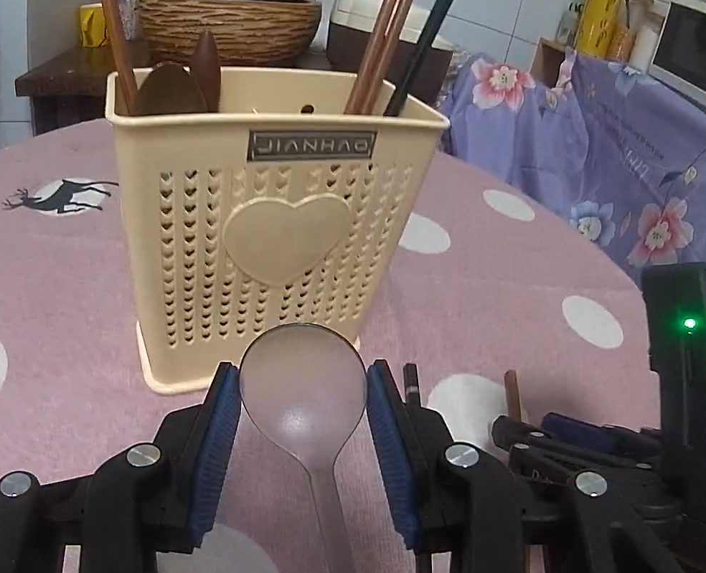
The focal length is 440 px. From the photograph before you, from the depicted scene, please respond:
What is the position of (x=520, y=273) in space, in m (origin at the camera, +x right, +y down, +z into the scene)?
(0.159, -0.011, 0.396)

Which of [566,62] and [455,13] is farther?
[455,13]

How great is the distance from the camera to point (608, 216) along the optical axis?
2.818 feet

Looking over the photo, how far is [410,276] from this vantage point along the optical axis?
35.1cm

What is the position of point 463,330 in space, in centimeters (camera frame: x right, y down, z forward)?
(8.2, 3.3, 31.8)

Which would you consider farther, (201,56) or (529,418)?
(529,418)

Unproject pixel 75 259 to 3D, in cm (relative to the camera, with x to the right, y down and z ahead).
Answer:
(-20.2, -1.7, 27.6)

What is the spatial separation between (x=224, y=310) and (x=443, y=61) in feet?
2.246

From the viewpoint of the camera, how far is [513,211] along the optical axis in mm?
499

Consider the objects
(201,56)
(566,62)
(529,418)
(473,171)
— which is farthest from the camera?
(566,62)

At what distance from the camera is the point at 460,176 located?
1.791 feet

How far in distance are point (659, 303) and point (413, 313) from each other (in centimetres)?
19.8

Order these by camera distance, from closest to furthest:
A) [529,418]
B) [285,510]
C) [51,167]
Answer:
[285,510]
[529,418]
[51,167]

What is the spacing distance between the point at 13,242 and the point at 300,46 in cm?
68.2

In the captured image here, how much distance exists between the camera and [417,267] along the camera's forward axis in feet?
1.193

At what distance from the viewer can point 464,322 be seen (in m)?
0.325

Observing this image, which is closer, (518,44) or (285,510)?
(285,510)

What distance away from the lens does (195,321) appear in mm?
199

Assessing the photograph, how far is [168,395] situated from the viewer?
0.720 ft

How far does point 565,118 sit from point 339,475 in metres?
0.893

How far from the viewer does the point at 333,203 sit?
0.181m

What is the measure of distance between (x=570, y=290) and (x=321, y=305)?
28.6cm

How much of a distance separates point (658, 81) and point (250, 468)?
3.762ft
